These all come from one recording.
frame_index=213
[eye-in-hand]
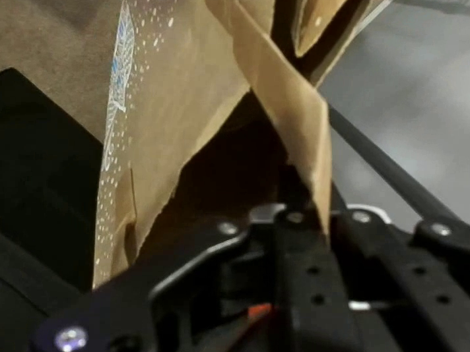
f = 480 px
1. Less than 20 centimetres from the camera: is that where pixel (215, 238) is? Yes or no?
yes
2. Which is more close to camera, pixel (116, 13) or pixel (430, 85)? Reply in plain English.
I'd say pixel (430, 85).
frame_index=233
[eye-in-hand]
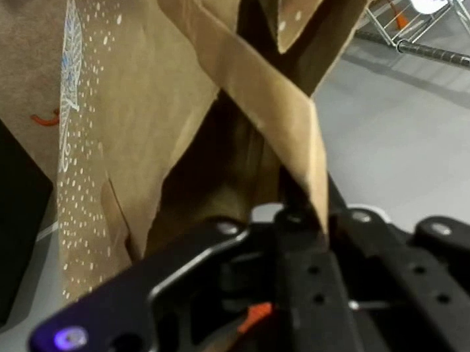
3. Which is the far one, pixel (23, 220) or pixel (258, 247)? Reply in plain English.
I'd go with pixel (23, 220).
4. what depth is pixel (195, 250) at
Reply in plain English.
Estimated at 12 centimetres.
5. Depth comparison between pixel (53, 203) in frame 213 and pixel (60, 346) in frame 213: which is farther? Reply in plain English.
pixel (53, 203) in frame 213
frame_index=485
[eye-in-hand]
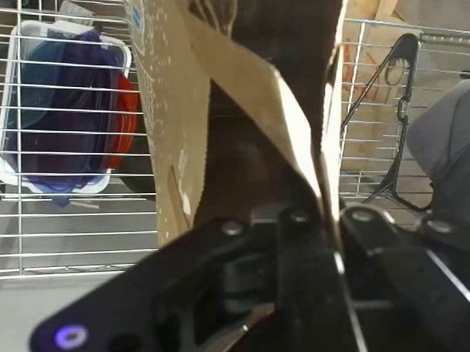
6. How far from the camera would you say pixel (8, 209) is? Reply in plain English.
Approximately 119 centimetres.
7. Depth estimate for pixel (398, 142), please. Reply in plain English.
Roughly 82 centimetres from the viewpoint.
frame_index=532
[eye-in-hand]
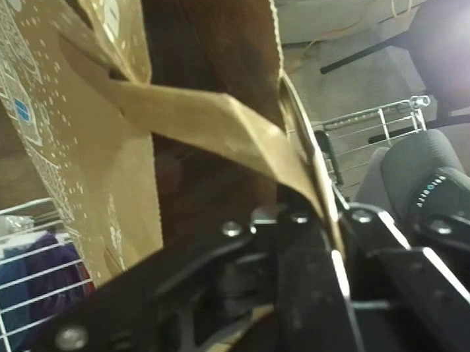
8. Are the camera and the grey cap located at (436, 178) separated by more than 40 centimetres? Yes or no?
yes
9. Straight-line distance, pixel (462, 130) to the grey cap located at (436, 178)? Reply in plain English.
Roughly 182 centimetres.
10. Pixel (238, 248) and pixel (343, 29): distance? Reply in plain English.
Approximately 200 centimetres.
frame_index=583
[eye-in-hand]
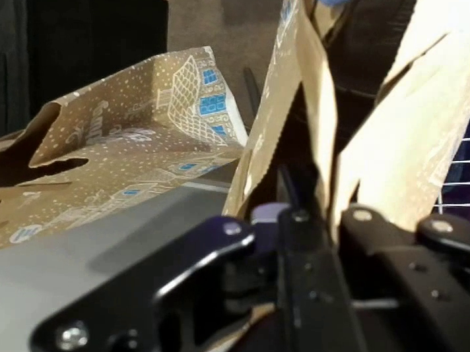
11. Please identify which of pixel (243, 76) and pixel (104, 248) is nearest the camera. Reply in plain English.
Pixel (104, 248) is the nearer one.
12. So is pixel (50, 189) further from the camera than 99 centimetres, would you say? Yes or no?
no
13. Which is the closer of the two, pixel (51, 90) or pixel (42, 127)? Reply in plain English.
Pixel (42, 127) is closer to the camera.
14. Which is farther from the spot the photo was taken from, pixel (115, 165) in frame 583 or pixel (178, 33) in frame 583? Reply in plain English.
Pixel (178, 33) in frame 583 is farther.
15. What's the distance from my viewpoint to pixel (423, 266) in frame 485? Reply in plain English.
Maybe 10 centimetres.
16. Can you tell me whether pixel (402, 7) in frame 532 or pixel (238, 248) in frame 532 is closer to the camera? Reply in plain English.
I'd say pixel (238, 248) in frame 532.
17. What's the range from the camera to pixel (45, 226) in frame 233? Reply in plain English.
Roughly 161 centimetres from the viewpoint.
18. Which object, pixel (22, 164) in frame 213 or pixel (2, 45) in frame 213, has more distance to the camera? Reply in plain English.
Pixel (2, 45) in frame 213 is farther.
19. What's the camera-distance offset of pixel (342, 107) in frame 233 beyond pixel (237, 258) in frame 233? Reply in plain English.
Depth difference is 107 centimetres.
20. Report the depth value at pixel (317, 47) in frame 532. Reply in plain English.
Looks like 215 centimetres.
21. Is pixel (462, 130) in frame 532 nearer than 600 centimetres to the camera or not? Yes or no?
yes
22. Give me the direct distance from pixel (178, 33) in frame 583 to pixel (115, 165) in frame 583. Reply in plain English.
Straight line: 141 centimetres.
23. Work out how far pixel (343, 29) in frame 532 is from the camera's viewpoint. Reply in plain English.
Estimated at 197 centimetres.
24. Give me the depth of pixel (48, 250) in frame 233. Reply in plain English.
147 centimetres or so.
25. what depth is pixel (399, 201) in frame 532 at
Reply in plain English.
85 centimetres or so.
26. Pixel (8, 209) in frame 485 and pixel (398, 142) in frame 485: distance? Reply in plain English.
Roughly 93 centimetres.
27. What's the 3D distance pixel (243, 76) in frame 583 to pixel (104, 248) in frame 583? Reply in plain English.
It comes to 83 centimetres.
